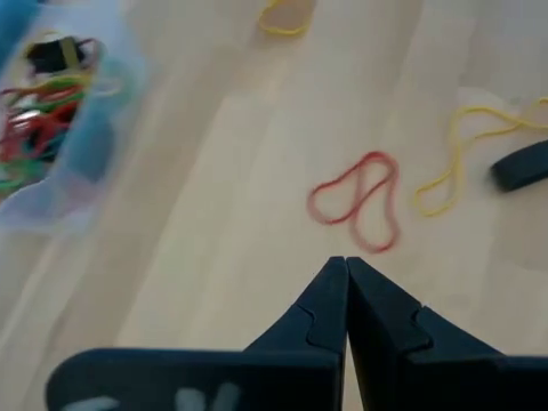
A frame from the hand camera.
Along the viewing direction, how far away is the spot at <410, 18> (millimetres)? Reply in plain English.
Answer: The scene depth at the spot at <410, 18> is 314 mm.
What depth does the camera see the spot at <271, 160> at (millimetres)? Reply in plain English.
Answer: The distance from the camera to the spot at <271, 160> comes out to 298 mm.
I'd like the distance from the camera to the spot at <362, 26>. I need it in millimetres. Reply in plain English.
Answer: The spot at <362, 26> appears at a camera distance of 321 mm.
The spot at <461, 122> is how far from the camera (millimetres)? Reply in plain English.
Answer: From where the picture was taken, the spot at <461, 122> is about 275 mm away.
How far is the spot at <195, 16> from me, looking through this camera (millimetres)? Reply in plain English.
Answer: The camera sees the spot at <195, 16> at a depth of 360 mm.
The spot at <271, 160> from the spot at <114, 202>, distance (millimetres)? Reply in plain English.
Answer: The real-world distance between the spot at <271, 160> and the spot at <114, 202> is approximately 134 mm.
